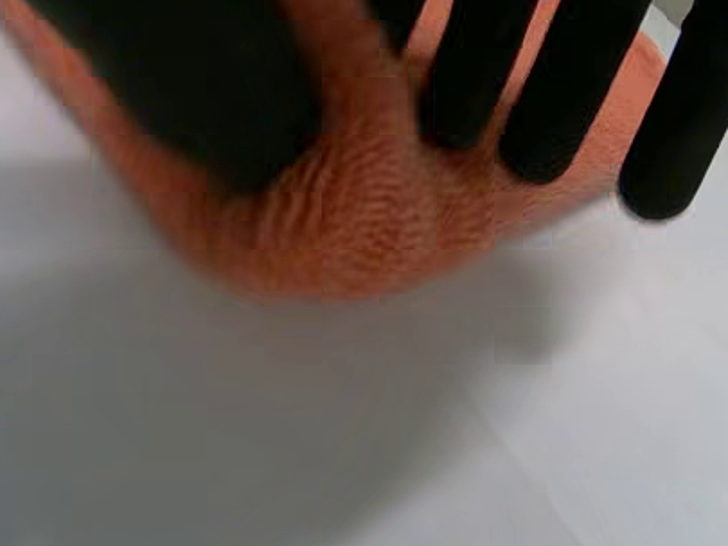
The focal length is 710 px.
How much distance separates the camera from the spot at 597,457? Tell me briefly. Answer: It's about 0.150 m away.
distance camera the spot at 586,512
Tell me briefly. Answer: Its depth is about 0.141 m.
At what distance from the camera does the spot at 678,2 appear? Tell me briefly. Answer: About 0.591 m.
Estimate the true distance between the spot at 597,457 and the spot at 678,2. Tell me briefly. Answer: Around 0.572 m, point to point.
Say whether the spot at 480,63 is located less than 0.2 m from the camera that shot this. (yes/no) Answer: Yes.
